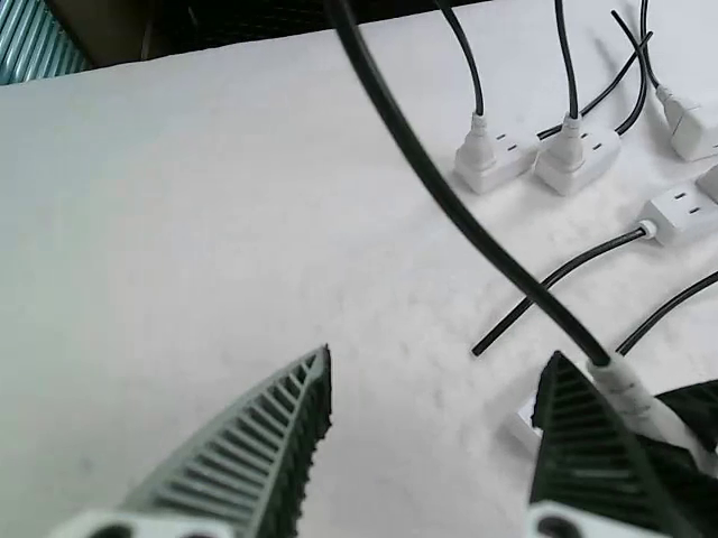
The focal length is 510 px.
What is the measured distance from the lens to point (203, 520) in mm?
79

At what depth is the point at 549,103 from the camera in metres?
0.325

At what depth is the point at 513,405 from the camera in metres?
0.245

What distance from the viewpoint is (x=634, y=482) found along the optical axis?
0.271 ft

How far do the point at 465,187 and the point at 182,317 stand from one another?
179mm

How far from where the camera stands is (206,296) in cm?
28.6

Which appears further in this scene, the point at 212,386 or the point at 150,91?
the point at 150,91

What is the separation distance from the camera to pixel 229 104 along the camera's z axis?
0.352 metres

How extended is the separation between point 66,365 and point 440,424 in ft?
0.654

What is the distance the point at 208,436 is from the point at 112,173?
0.288 meters

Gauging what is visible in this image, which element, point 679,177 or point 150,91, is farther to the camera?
point 150,91

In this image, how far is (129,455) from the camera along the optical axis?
25.1 cm

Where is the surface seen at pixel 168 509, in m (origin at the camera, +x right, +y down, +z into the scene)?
(-0.029, 0.040, 0.082)

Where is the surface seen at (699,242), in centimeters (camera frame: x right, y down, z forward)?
(18.6, -1.1, 27.1)

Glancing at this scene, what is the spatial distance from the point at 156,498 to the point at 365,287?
20.1cm

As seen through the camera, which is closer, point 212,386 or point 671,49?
point 212,386

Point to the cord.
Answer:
[449, 203]

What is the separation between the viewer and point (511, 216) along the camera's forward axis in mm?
289
